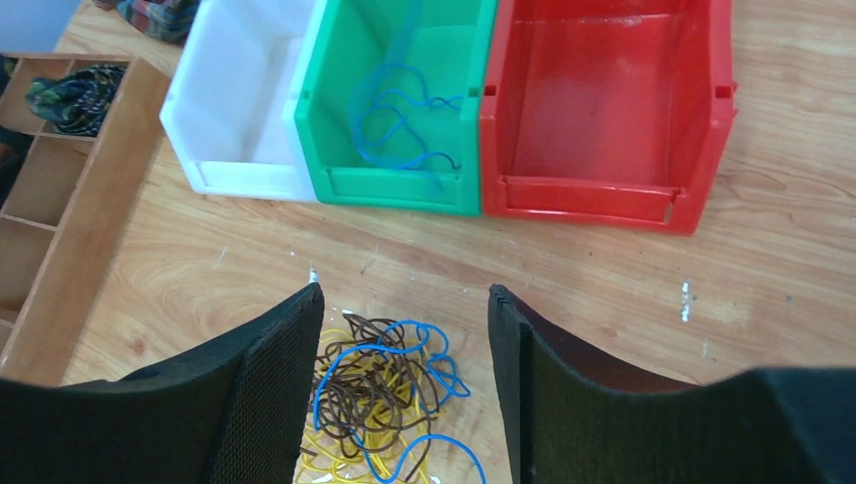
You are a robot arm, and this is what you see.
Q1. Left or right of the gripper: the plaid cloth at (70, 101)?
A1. Left

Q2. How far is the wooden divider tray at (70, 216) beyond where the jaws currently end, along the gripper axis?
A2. Roughly 17.1 cm

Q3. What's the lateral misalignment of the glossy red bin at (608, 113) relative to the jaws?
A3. 13.2 cm to the right

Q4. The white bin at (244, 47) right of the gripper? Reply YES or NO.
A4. NO

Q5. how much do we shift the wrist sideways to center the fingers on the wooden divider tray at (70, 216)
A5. 29.8 cm to the left

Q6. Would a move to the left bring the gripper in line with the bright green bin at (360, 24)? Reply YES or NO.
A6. YES

